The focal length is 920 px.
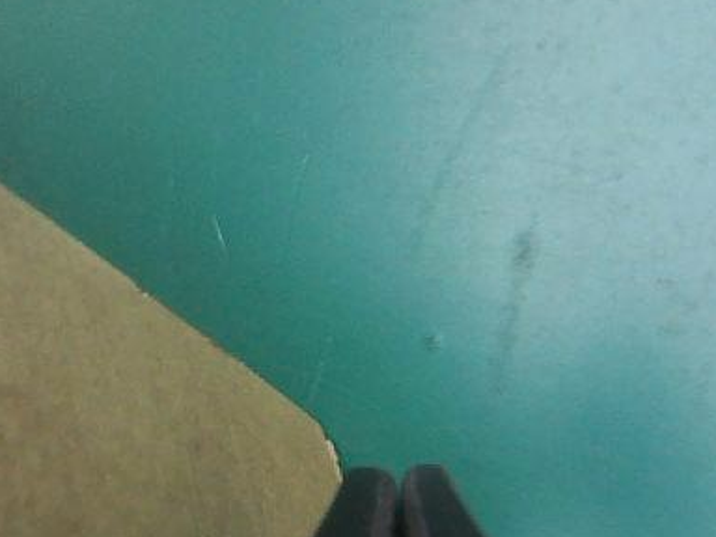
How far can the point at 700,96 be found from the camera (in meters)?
0.250

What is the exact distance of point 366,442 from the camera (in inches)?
10.48

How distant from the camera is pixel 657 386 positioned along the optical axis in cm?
24.5

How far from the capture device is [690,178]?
0.248 meters

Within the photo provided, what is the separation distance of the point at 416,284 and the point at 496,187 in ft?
0.118

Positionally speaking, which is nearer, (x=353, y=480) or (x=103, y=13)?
(x=353, y=480)

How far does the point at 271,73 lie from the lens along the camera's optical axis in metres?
0.286

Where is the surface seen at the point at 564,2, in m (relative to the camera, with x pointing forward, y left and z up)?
(0.263, -0.058, 0.075)

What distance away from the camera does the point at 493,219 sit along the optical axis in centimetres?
26.2

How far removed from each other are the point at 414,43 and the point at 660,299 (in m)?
0.103

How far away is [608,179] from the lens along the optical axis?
10.02 inches

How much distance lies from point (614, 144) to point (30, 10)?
0.195 metres

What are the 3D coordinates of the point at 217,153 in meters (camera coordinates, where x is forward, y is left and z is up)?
(0.288, 0.044, 0.036)

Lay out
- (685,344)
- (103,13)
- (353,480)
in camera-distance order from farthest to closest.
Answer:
(103,13) > (685,344) > (353,480)

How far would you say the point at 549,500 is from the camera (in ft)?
0.821

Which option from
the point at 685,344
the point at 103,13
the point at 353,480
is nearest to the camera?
the point at 353,480

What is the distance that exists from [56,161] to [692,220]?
0.647 ft

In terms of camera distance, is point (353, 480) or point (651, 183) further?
point (651, 183)

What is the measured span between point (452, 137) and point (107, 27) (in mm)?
121

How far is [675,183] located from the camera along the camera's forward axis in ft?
0.818

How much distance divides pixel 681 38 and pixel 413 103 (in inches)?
2.99

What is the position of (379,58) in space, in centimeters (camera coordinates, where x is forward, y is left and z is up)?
(27.7, -0.6, 6.3)
